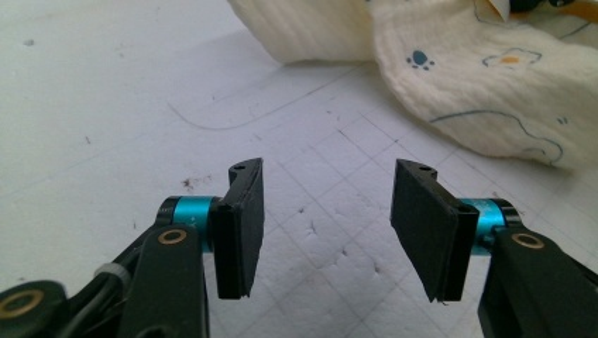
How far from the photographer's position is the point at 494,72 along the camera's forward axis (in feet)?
0.517

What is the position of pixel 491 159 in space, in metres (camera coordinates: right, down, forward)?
(0.102, -0.004, 0.160)

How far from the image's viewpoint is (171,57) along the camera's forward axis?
7.53 inches

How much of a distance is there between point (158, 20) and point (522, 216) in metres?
0.252

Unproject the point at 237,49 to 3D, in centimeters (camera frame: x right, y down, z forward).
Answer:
(-4.0, -7.8, 20.2)

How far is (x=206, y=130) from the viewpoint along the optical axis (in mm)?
155

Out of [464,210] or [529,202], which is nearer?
[464,210]

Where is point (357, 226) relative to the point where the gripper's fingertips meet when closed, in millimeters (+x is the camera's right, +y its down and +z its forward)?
(14, 18, 17)

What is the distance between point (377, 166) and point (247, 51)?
0.386ft

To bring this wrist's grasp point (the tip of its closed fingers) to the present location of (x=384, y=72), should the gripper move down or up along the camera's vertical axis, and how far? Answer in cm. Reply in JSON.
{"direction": "up", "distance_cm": 6.2}

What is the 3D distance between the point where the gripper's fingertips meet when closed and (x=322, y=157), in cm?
4.1

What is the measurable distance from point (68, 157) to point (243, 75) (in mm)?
100

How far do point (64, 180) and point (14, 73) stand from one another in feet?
0.297

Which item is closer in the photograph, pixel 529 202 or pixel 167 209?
pixel 167 209

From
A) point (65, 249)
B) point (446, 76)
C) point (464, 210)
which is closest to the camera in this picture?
point (464, 210)

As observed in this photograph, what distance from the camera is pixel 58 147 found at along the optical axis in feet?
0.463

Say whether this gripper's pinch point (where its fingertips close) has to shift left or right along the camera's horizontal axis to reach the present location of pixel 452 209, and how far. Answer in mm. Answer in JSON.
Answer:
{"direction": "right", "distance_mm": 25}

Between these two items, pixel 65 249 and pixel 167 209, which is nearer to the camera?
pixel 167 209

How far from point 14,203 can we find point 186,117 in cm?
7.9

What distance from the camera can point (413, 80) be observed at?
17.4cm

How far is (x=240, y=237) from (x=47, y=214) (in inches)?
3.91

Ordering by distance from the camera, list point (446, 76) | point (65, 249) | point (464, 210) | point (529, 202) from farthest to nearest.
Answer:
point (446, 76), point (529, 202), point (65, 249), point (464, 210)

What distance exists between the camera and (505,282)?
0.061m

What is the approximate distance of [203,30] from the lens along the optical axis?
213 millimetres

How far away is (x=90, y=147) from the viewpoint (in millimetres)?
143

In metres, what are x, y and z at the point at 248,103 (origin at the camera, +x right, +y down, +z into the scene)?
(-0.027, -0.036, 0.170)

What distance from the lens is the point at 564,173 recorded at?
0.158 metres
